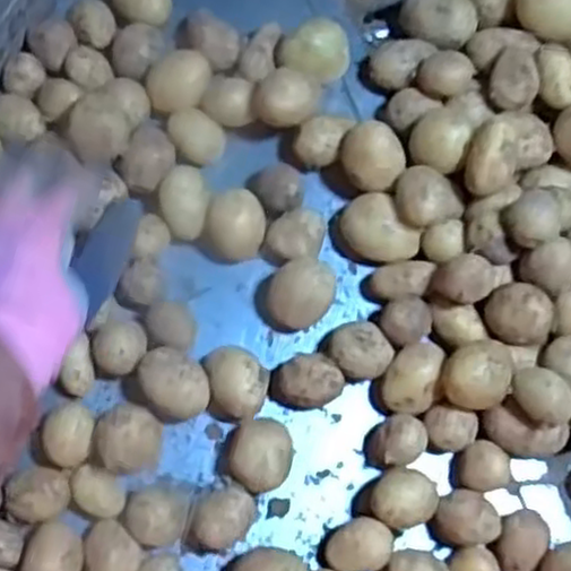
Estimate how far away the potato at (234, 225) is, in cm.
56.4
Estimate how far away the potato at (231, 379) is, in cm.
54.2
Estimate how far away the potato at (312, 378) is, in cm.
53.7
